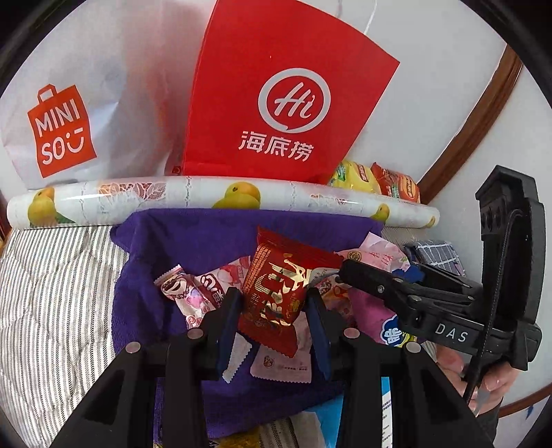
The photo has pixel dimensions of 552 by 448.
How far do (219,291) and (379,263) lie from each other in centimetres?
13.7

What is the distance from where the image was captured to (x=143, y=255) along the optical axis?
159mm

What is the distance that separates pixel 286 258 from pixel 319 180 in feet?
0.754

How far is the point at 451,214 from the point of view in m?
0.492

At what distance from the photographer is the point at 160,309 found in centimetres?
15.5

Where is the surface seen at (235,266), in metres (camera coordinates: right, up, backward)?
(-0.034, -0.025, -0.191)

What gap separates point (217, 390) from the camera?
0.139 meters

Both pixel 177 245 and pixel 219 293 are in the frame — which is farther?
pixel 177 245

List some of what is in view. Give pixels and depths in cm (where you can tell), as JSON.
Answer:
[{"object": "red snack packet", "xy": [276, 276], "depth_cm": 11.5}, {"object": "white shopping bag", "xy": [69, 131]}, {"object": "red paper bag", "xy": [283, 97], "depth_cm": 19.1}, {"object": "fruit-print roll", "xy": [173, 193], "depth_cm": 19.4}, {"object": "purple towel", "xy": [193, 241], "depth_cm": 21.9}]

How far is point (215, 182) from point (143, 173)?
0.319ft

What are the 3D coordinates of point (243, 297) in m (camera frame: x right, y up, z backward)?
(-0.017, -0.034, -0.120)

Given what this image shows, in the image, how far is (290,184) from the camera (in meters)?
0.252

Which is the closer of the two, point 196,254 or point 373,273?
point 373,273

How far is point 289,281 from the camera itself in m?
0.112

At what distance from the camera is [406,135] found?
0.399m

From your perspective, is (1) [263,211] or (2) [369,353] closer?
(2) [369,353]

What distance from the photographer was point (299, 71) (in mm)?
168

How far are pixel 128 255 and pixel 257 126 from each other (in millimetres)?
204
